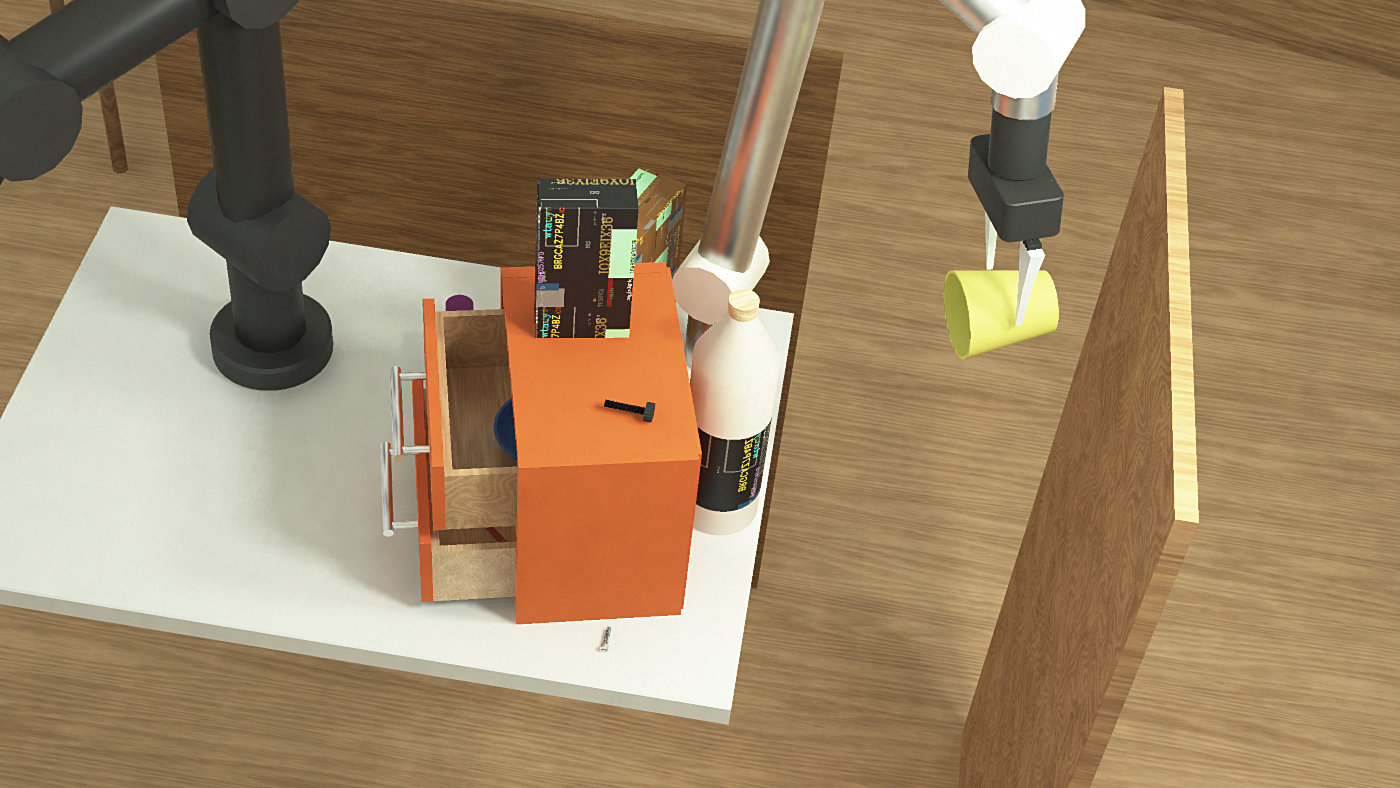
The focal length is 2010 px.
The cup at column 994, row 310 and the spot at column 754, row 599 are one hundred twenty-two centimetres apart.
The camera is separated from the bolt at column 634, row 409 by one hundred ninety-two centimetres.
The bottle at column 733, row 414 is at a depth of two hundred one centimetres.
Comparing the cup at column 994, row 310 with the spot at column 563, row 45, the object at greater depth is the spot at column 563, row 45.
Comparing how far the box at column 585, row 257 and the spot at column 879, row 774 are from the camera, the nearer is the box at column 585, row 257.
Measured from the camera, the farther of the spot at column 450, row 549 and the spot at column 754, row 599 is the spot at column 754, row 599.
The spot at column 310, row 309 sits two hundred twenty-eight centimetres from the camera.
